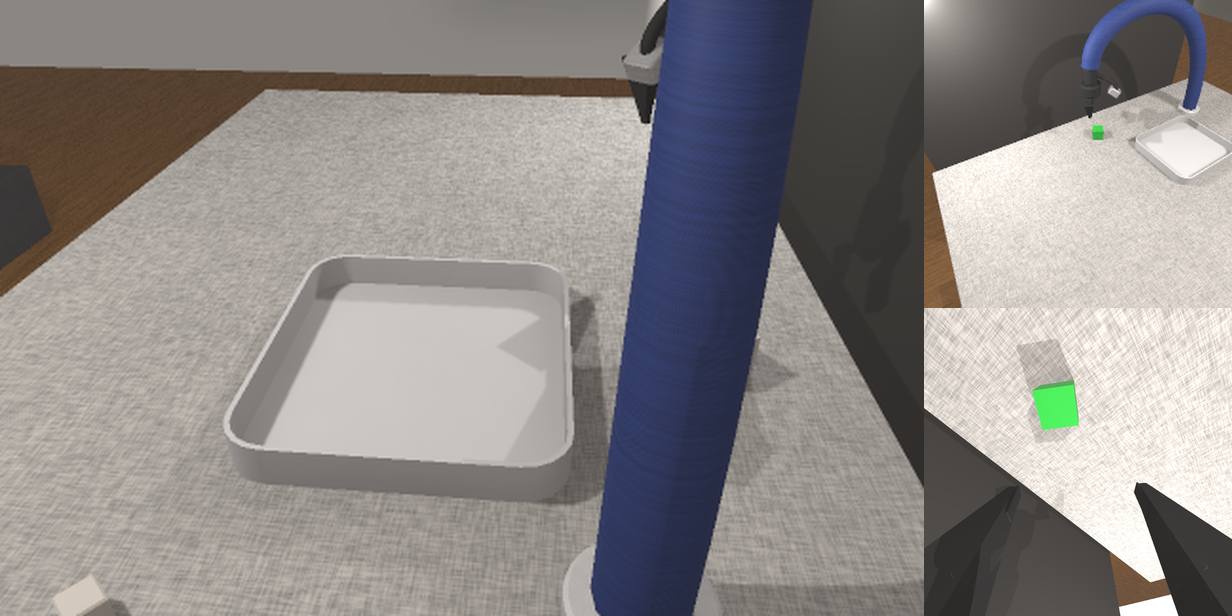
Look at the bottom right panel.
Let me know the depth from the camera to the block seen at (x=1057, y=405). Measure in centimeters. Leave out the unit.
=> 16.0
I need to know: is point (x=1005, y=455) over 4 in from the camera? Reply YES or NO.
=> YES
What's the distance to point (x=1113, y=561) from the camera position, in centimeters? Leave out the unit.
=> 236.9
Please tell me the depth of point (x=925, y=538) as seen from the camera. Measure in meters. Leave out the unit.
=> 0.235
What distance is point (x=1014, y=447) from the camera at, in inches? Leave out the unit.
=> 9.1
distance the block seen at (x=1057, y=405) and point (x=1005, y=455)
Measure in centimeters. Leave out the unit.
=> 13.0
